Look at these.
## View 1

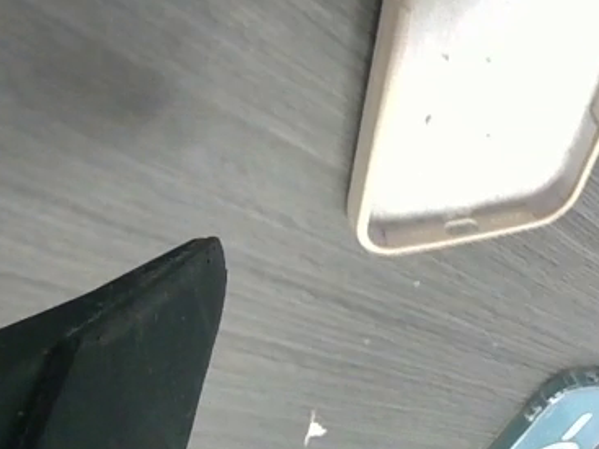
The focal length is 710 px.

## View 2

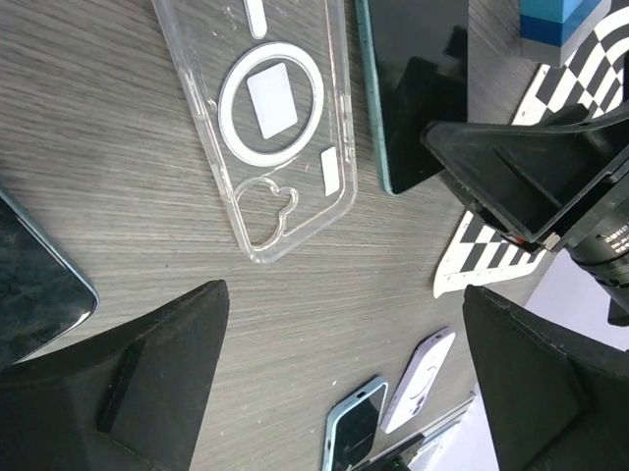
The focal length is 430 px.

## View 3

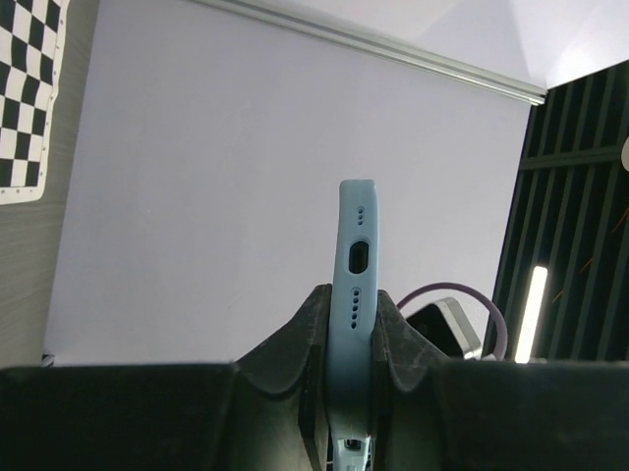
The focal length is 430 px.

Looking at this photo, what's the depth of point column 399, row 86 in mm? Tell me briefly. Around 906 mm.
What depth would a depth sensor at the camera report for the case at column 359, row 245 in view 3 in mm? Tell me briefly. About 124 mm from the camera.
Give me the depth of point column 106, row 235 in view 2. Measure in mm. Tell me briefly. That's 179 mm.
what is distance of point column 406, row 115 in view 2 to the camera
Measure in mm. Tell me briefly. About 230 mm from the camera.
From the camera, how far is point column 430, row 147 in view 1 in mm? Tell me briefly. Around 194 mm.
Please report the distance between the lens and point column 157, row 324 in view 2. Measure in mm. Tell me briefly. Somewhere near 104 mm.
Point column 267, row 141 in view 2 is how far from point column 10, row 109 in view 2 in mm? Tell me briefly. The distance is about 98 mm.
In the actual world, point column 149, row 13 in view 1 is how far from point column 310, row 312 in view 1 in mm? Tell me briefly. About 116 mm.
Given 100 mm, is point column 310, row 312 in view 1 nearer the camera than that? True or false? false
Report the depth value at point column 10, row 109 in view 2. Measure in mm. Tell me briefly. Roughly 138 mm.
